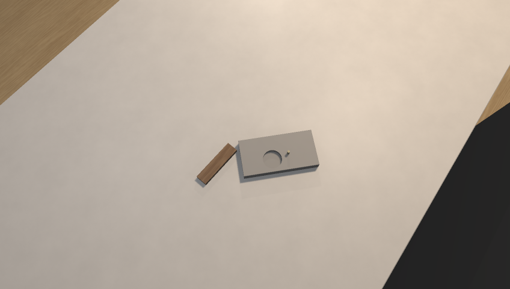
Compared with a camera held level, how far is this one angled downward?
69°
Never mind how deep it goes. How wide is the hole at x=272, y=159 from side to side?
4.3 centimeters
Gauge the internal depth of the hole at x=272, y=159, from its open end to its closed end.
0.8 centimeters
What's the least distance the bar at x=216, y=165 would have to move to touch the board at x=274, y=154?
0.6 centimeters
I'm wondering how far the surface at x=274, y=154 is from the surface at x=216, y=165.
13.3 centimeters
